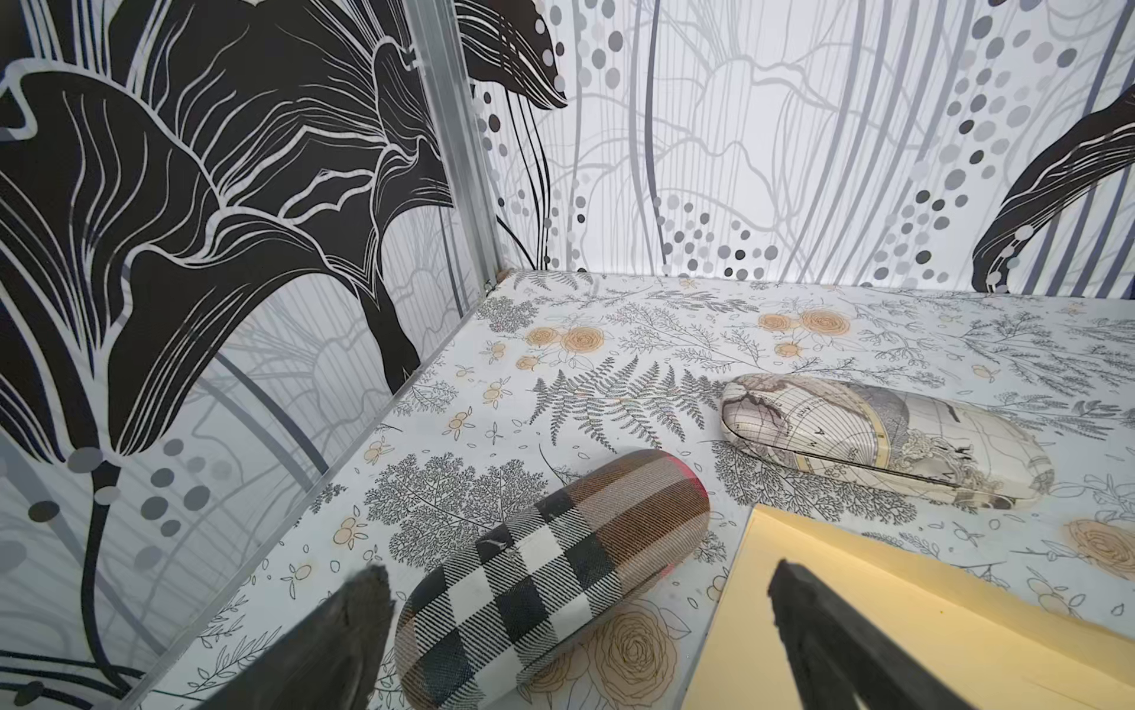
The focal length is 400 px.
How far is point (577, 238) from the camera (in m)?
0.494
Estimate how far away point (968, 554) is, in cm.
20.4
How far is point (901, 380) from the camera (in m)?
0.302
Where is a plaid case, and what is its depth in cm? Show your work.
Position in the image: (498, 610)
Edges: (502, 525), (583, 628)
Apparent span = sqrt((583 - 502)^2 + (628 - 525)^2) = 131 px
True span ≈ 5.8 cm
Depth = focal length * true span / apparent span = 400 * 5.8 / 131 = 17.7 cm
